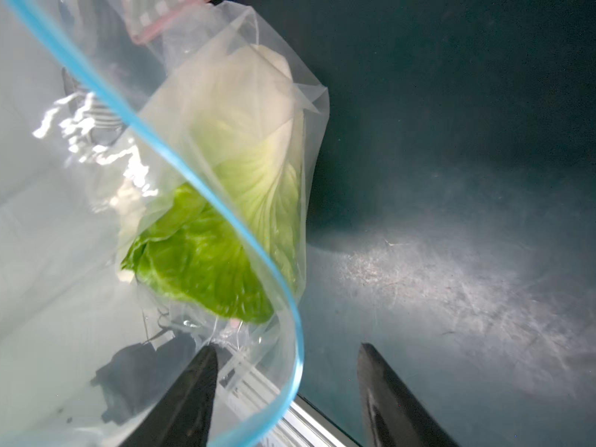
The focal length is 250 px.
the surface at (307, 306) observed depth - 264 mm
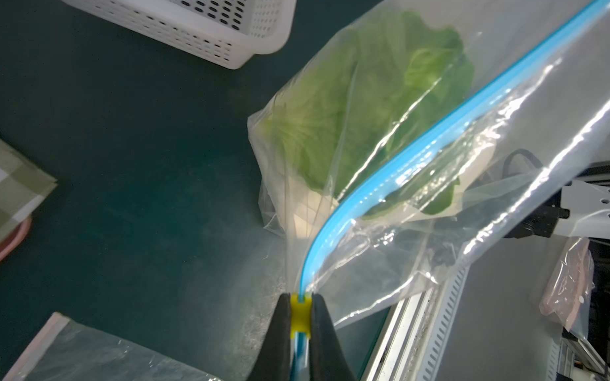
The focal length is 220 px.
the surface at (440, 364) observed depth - 400 mm
